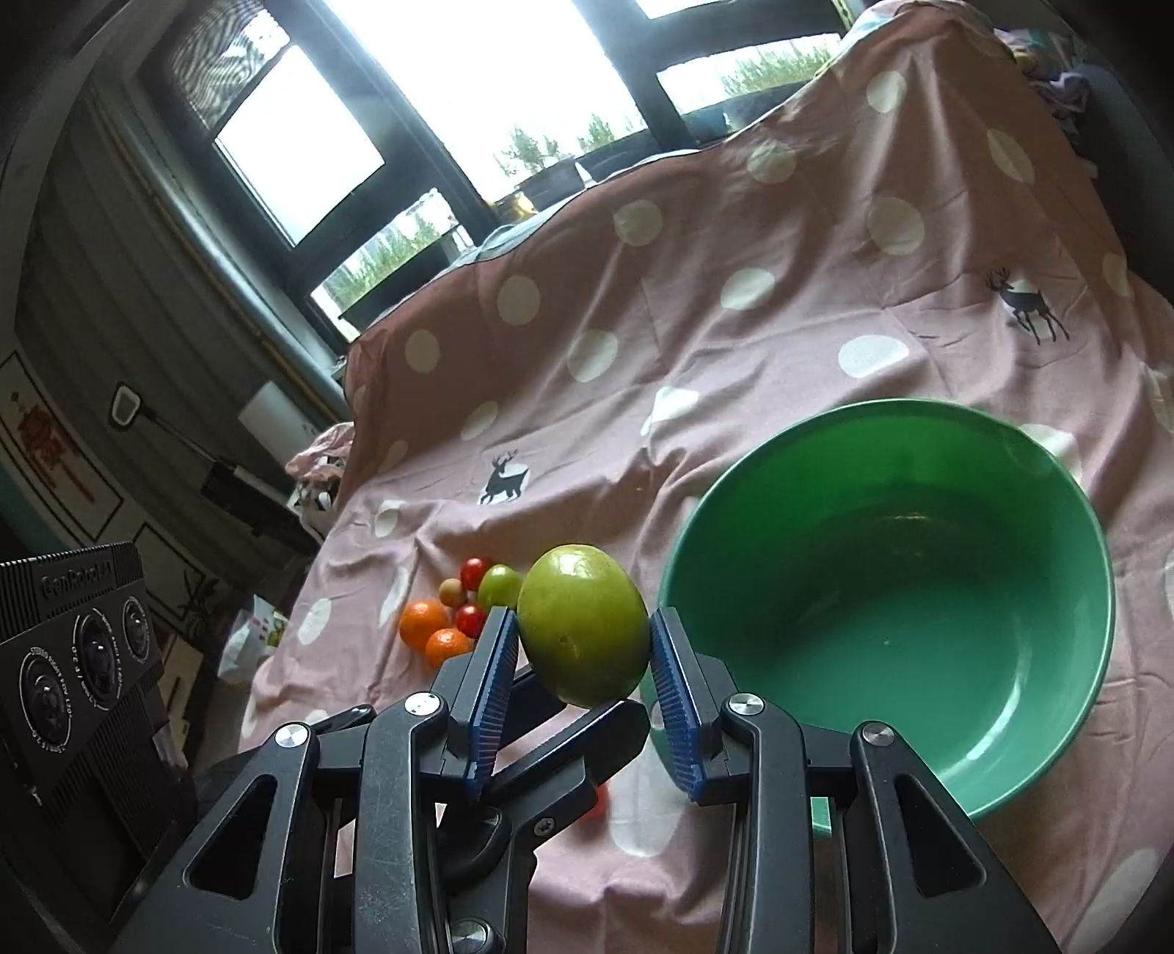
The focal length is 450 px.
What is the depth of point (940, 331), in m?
0.30
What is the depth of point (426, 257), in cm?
119.4
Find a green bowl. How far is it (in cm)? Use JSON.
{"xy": [907, 564], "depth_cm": 20.8}
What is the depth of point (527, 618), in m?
0.12
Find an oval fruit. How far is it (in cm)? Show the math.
Pixel: (580, 610)
Opposite edges: (521, 642), (643, 606)
Apparent size = √((643 − 521)² + (642 − 606)²) = 127 px
Real size ≈ 3.3 cm
Distance = focal length × real size / apparent size = 450 × 3.3 / 127 = 11.7 cm
